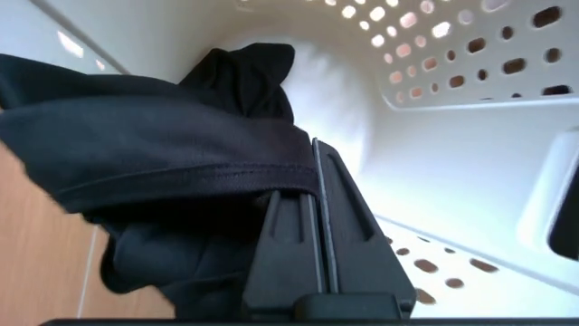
distant one of point 59,268, point 439,39 = point 59,268
depth reading for point 382,23 (centimeters) = 41.7
point 569,158 ↔ point 485,206 distance (centimeters) = 7.6
